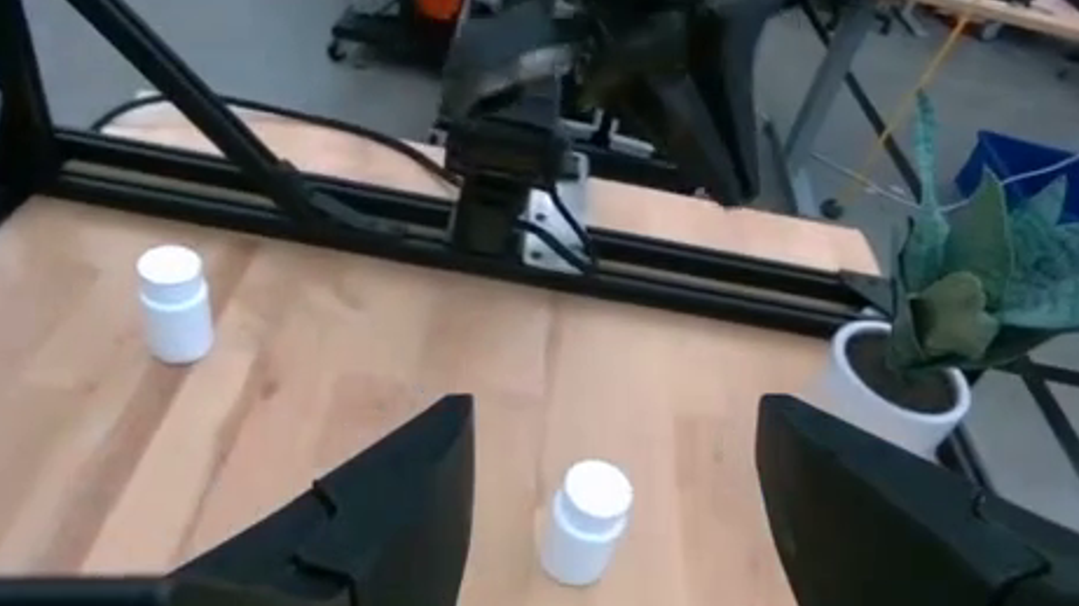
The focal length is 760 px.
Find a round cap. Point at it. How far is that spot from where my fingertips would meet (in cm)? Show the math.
Where the fingertips would meet: pixel (613, 423), depth ≈ 10.9 cm
Round cap: pixel (169, 265), depth ≈ 46.7 cm
Forward = object depth - fingertip depth = 46.7 - 10.9 = 35.8 cm
Right of the fingertips ≈ -24.0 cm
Down from the fingertips ≈ -3.6 cm
Straight-line distance = √(forward² + right² + down²) = √(35.8² + (-24.0)² + (-3.6)²) = 43.3 cm
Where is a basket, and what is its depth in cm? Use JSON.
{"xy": [1012, 157], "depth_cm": 270.8}
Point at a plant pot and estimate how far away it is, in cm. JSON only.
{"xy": [855, 398], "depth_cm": 50.0}
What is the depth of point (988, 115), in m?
3.31
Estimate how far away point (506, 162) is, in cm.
55.3
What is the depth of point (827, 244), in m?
0.74
